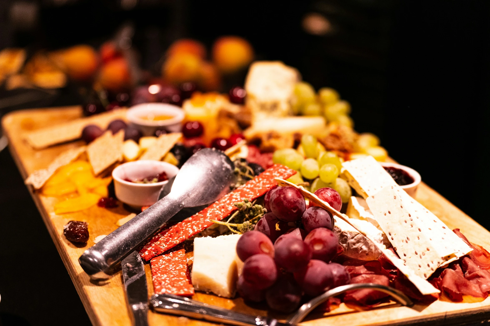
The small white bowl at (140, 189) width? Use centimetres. 5.9 centimetres
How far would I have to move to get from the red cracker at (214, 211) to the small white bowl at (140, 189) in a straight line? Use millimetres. 80 millimetres
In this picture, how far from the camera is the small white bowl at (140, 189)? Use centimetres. 58.7 centimetres
